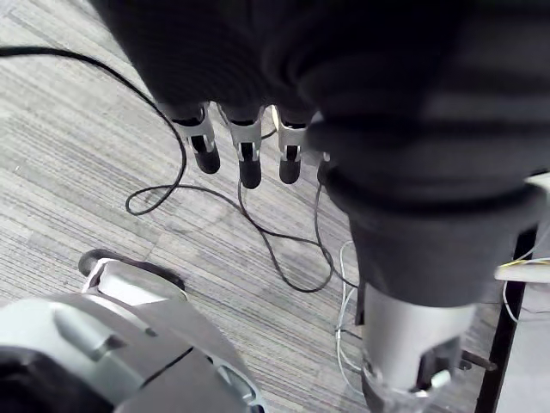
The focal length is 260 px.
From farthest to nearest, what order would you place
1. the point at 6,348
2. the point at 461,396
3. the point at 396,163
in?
the point at 461,396
the point at 6,348
the point at 396,163

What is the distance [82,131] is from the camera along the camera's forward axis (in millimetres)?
485

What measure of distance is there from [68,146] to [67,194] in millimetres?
87

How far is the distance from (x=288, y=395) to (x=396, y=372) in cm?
56.4

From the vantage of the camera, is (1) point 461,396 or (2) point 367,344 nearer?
(2) point 367,344

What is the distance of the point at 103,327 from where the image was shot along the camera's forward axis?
0.406ft

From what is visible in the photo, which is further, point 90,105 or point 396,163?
point 90,105

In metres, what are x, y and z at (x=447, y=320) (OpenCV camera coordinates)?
(0.051, 0.033, 0.082)

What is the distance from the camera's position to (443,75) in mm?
42

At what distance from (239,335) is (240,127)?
50.9 centimetres

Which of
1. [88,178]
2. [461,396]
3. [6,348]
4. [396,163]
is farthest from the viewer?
[461,396]

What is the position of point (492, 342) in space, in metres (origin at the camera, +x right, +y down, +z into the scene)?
(0.650, 0.391, 0.809)

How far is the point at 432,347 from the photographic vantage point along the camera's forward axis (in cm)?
9.3

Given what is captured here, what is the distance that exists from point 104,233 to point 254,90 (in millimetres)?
524

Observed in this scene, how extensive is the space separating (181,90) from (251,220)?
493mm

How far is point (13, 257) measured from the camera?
438 millimetres

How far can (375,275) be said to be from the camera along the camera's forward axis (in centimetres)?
7.7

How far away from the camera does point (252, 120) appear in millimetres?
133

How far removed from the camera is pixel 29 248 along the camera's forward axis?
1.463ft

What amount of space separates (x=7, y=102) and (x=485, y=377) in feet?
4.394

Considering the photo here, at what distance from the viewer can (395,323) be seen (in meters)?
0.086

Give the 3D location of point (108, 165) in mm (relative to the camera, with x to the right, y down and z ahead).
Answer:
(-331, -95, 495)
